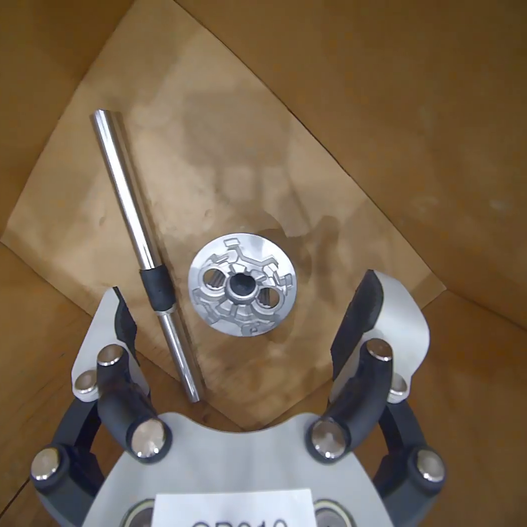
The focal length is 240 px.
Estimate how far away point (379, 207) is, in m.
0.164
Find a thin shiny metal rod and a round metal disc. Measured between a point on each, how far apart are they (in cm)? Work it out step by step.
Thin shiny metal rod: pixel (109, 134), depth: about 15.2 cm
Round metal disc: pixel (242, 280), depth: about 13.2 cm
Gap in the image plane: about 12.7 cm
Depth gap = 15.2 - 13.2 = 2.0 cm
Total distance = sqrt(gap in the image plane^2 + depth gap^2) = sqrt(12.7^2 + 2.0^2) = 12.9 cm
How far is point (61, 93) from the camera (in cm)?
14.6
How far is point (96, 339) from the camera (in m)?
0.089
